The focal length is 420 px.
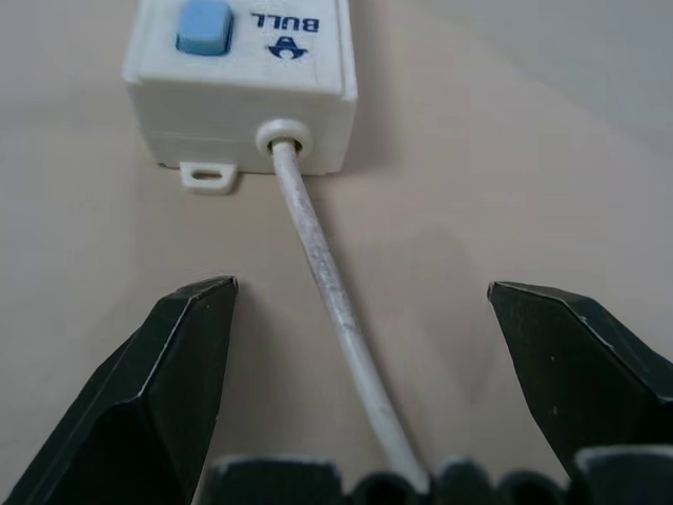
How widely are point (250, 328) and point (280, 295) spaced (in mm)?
12

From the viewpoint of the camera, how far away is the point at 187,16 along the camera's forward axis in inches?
4.00

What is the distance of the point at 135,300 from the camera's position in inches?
4.11

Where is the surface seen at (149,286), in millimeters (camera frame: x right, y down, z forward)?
(-47, 9, 106)

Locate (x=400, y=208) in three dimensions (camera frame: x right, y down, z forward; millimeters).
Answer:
(21, -13, 127)

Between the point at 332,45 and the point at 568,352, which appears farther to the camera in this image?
the point at 332,45

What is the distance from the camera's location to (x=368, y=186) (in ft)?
0.423

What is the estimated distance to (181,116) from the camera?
0.344 feet

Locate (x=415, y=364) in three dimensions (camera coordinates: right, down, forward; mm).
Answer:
(21, 29, 105)

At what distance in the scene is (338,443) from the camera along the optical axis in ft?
0.312

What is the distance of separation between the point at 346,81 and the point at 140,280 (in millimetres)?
74

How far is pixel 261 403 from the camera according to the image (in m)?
0.097

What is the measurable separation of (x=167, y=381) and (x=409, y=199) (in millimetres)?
91

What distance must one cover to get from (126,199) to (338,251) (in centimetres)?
6.2

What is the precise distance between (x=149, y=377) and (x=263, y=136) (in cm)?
7.0

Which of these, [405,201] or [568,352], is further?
[405,201]

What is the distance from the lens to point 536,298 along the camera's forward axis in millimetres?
81

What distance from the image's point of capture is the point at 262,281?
112 mm

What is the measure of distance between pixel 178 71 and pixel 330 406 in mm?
88

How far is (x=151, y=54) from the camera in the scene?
0.324ft
